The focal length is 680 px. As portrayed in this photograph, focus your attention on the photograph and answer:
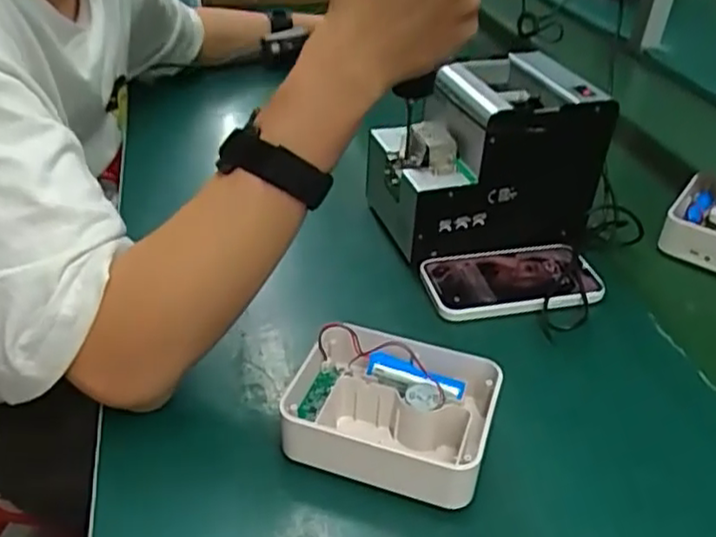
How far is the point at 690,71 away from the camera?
4.118ft

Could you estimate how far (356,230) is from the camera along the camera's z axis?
25.21 inches

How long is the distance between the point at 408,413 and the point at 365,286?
0.253 m

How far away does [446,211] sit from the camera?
58.4 centimetres

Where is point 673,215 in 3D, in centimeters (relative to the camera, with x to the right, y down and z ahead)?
(30.8, -5.2, 66.3)

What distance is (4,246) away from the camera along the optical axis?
403mm

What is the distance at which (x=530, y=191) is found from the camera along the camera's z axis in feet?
1.965

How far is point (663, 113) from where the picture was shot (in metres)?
1.317

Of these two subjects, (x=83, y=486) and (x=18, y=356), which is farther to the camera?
(x=83, y=486)

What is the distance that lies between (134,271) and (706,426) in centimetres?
39.6

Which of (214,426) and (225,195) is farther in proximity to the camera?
(214,426)

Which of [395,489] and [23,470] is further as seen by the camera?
[23,470]

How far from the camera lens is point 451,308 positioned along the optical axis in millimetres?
553

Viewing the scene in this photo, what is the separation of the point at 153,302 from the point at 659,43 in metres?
1.095

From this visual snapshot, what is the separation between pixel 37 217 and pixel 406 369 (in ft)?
0.831

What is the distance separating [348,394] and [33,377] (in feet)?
0.644

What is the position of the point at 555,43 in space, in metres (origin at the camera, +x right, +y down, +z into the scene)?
(0.343, -0.389, 1.181)

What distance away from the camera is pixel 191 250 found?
1.380 feet

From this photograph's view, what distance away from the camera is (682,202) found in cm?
67.5

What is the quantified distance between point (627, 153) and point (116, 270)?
1.216 m

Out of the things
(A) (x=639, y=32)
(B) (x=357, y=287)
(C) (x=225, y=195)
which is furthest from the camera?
(A) (x=639, y=32)

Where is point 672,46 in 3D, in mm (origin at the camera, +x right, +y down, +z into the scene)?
(559, -395, 1210)

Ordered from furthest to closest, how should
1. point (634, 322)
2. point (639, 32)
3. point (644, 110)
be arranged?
point (644, 110) → point (639, 32) → point (634, 322)
